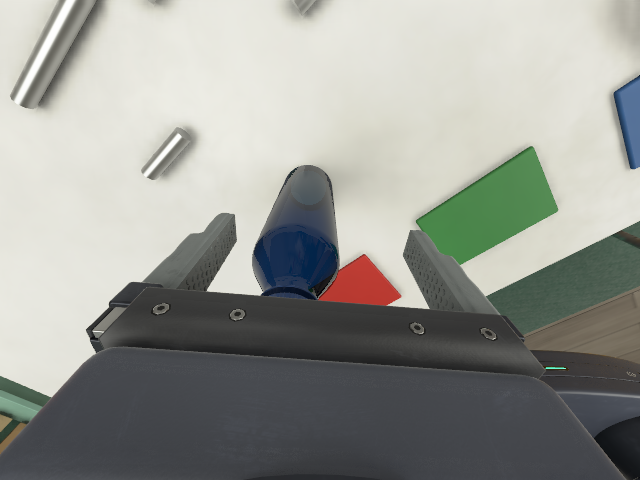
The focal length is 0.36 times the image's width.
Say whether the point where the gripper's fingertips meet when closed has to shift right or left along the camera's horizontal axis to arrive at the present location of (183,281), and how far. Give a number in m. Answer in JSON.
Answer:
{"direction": "left", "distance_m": 0.055}

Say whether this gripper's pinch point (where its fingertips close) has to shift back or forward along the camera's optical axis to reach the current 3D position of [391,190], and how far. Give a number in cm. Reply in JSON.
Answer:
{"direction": "forward", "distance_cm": 11.0}

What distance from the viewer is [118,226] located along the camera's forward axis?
0.981 ft

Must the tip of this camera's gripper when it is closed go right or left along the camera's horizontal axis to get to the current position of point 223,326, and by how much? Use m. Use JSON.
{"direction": "left", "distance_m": 0.027}

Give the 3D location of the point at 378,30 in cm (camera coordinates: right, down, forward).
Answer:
(4.8, -17.3, 20.7)

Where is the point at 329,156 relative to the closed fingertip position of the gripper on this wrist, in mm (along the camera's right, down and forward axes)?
(8, -82, 93)

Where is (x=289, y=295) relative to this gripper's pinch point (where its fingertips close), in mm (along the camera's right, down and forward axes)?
(-14, 26, -60)

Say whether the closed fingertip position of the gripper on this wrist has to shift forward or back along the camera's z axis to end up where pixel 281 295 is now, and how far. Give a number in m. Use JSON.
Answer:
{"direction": "back", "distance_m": 0.061}

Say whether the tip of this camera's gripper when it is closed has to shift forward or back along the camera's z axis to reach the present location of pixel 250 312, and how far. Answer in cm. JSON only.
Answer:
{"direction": "back", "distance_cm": 9.3}

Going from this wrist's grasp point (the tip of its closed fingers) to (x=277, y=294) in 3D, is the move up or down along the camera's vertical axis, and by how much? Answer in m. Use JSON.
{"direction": "down", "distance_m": 0.026}

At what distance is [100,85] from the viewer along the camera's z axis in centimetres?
22.8

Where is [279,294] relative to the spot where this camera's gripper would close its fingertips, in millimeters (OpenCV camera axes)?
(-18, 26, -60)

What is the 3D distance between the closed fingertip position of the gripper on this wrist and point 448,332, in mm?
104

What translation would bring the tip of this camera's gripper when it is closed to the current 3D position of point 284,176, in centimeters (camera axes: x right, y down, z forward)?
(-3.9, -6.5, 10.4)

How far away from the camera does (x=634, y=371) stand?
0.45 metres

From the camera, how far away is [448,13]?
0.661 ft

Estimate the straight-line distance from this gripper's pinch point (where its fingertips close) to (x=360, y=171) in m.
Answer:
0.13
